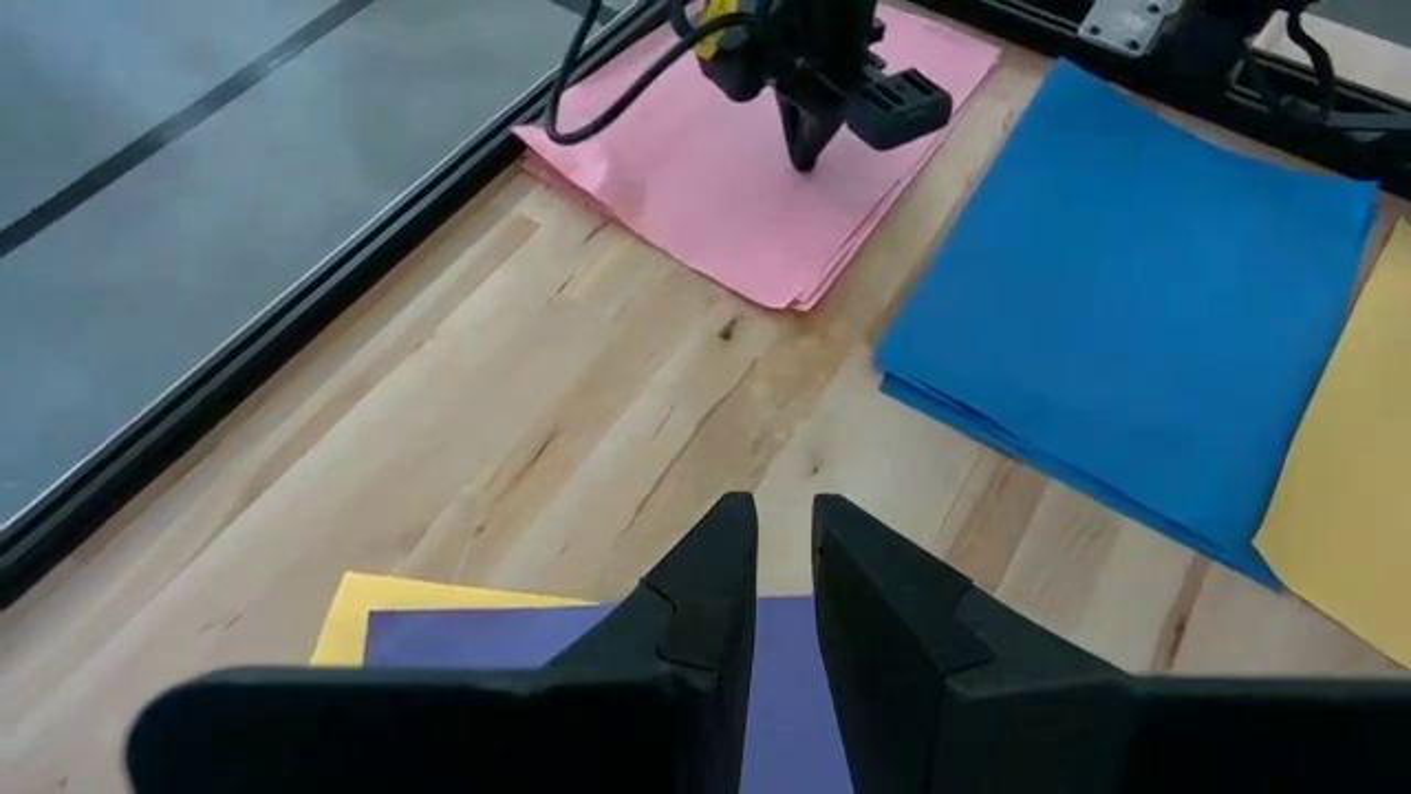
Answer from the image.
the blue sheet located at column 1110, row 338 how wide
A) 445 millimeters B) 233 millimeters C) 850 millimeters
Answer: B
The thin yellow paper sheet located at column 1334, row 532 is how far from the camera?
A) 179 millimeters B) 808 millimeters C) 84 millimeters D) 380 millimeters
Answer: D
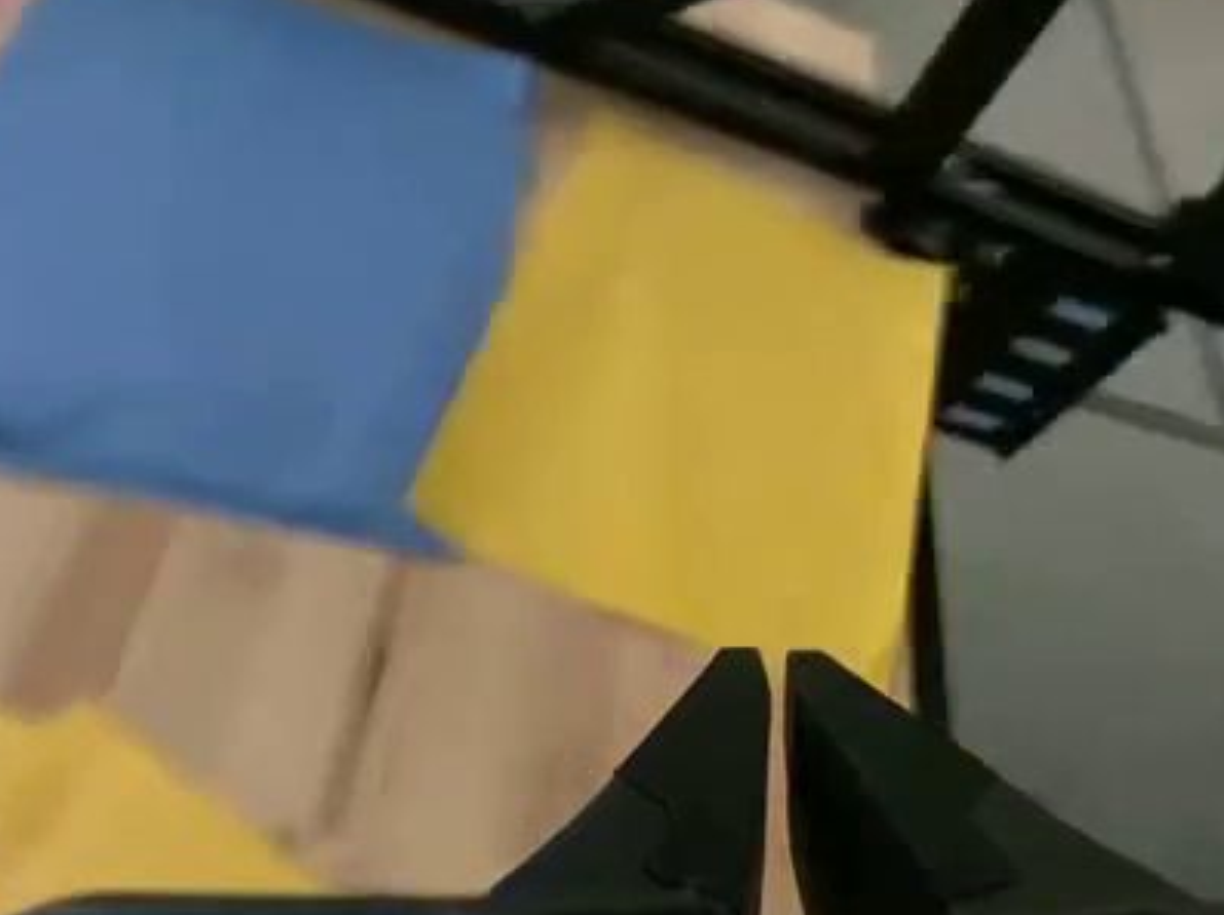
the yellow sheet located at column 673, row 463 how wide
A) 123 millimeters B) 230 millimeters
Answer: B
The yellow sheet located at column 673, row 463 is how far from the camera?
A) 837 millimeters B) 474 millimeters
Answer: B
